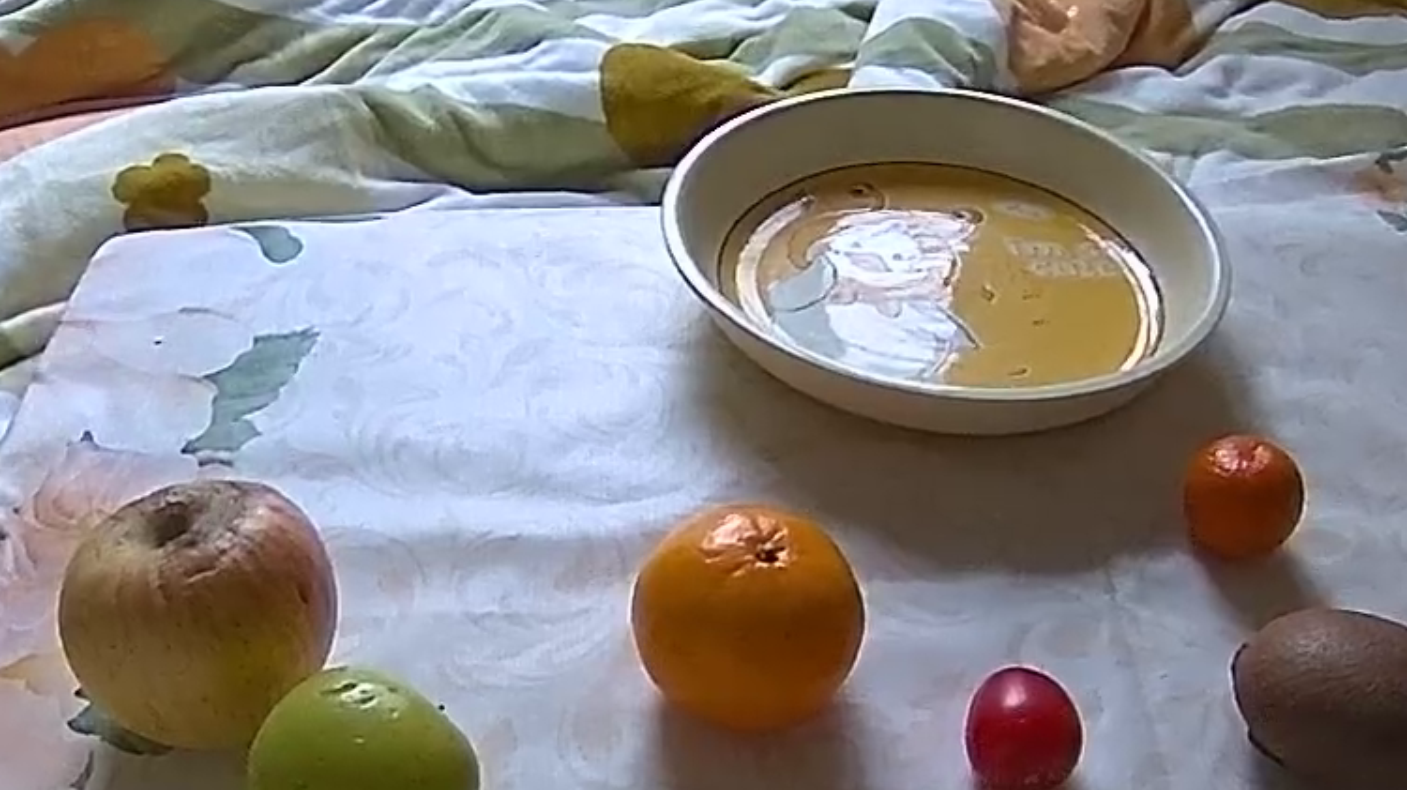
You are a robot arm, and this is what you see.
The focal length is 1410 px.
Query: Wedging a spacer between the orange at pixel column 741, row 601 and the small red fruit at pixel column 1023, row 727, should it be placed just left or right of the small red fruit at pixel column 1023, row 727 in the image?
A. right B. left
Result: B. left
Query: If tape were laid horizontally from the left edge of the picture, which would it reach using less tape, the orange at pixel column 741, row 601 or the green apple at pixel column 357, row 760?
A. the orange B. the green apple
Result: B. the green apple
Query: Facing the camera, which way do I nudge the green apple at pixel column 357, row 760 so it gets nearer the small red fruit at pixel column 1023, row 727, my left or right?
A. left B. right
Result: A. left
Query: If you rotated this photo by 180 degrees, would the small red fruit at pixel column 1023, row 727 be the higher of the two, compared with the orange at pixel column 741, row 601?
A. yes B. no
Result: A. yes
Query: Which of the orange at pixel column 741, row 601 or the small red fruit at pixel column 1023, row 727 would be the wrong answer to 'which is smaller in real life?'
A. the small red fruit B. the orange
Result: B. the orange
